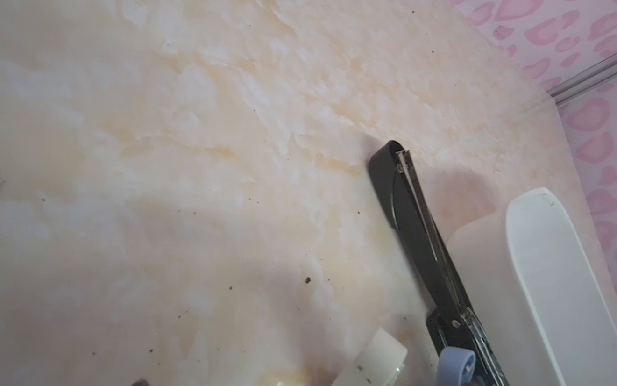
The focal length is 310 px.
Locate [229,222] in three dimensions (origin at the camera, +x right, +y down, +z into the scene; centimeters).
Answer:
(-4.7, 1.7, 18.4)

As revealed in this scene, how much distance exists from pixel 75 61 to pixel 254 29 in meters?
0.128

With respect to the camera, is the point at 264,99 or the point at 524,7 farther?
the point at 524,7

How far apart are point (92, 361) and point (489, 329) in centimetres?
26.9

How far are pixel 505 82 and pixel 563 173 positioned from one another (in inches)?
8.20

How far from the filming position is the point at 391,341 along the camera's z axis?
16.3cm

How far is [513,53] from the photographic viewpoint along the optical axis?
67.6 centimetres

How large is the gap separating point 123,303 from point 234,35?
0.604 ft

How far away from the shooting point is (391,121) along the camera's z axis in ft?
1.054

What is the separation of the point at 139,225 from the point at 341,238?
13.4 cm

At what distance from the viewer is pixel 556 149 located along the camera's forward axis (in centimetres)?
63.6

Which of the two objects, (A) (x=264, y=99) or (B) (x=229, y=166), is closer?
(B) (x=229, y=166)

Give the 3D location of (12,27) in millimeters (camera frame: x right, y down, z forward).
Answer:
(-142, -74, 154)

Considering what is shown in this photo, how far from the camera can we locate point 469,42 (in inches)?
20.96

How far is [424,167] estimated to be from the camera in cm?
33.0

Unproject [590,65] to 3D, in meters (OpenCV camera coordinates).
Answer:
(0.603, -0.252, 0.710)

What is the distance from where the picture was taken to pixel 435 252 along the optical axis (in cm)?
24.7

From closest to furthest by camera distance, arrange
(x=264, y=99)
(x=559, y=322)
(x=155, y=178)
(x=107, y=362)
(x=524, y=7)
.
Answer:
(x=107, y=362) < (x=155, y=178) < (x=264, y=99) < (x=559, y=322) < (x=524, y=7)

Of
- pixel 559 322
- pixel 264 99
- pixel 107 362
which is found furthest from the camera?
pixel 559 322

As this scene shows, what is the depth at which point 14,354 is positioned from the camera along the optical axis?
0.113 metres

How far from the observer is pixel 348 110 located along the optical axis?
0.287m

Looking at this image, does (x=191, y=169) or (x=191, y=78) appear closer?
(x=191, y=169)

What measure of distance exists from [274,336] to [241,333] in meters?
0.021
